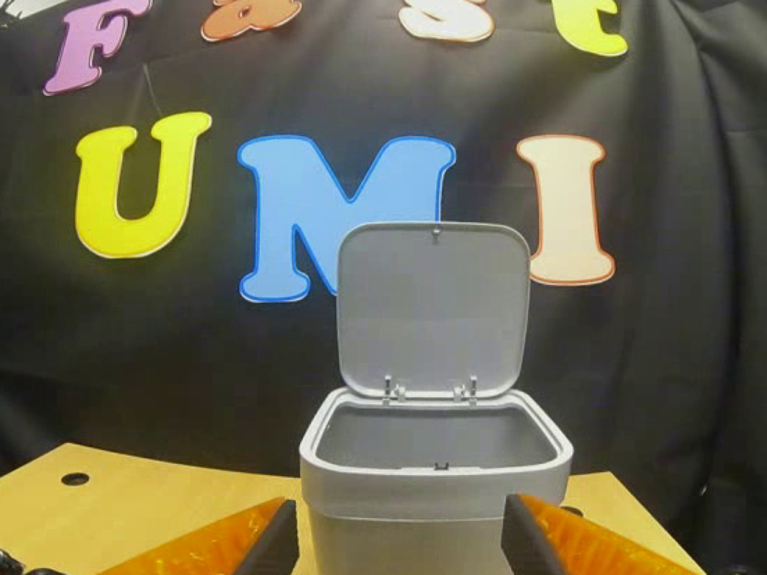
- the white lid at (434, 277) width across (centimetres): 19
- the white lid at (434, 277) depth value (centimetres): 43
